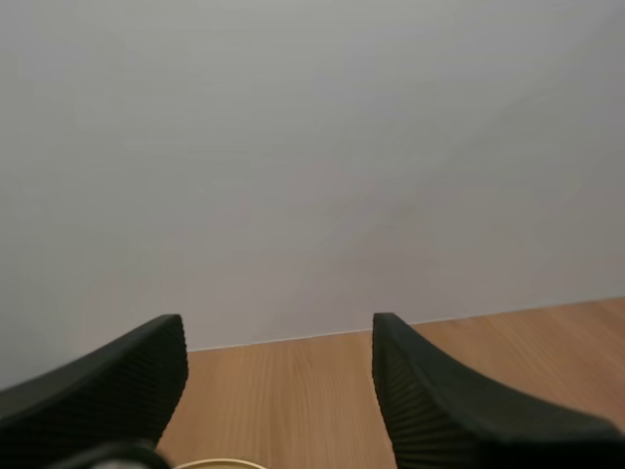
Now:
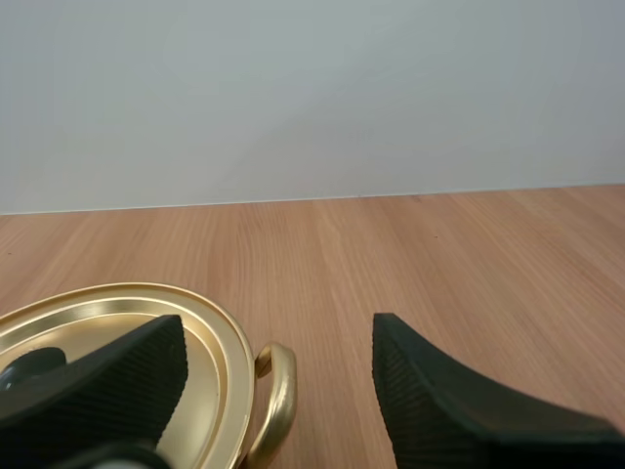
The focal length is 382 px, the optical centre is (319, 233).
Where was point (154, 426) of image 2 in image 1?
on the gripper
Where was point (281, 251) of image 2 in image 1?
[334, 394]
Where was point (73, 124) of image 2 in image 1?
[153, 286]
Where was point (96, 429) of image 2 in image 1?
on the gripper
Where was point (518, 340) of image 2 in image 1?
out of view
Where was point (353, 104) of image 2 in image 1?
[387, 249]
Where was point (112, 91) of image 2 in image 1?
[185, 259]
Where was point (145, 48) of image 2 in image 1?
[211, 225]
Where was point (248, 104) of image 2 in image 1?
[296, 258]
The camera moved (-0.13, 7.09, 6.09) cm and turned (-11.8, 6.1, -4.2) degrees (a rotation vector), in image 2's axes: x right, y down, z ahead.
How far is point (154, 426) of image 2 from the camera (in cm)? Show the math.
Same point in image 1: it moves with the camera, so can't triangulate
Depth ≈ 9.7 cm
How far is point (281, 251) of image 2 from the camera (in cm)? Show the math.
Same point in image 1: (334, 394)
Lens distortion: small
Corrected for the turn = (334, 394) rotated by (11.8, -6.1, 4.2) degrees = (285, 307)
Disparity in y = 307 - 251 = 56 px
Pixels from centre = 307 - 233 = 74 px
Depth = (focal length * move down - pixels from centre * move ahead) / disparity = (382 * 7.09 - 74 * 6.09) / 56 = (2708.38 - 450.66) / 56 = 2257.72 / 56 = 40.3 cm
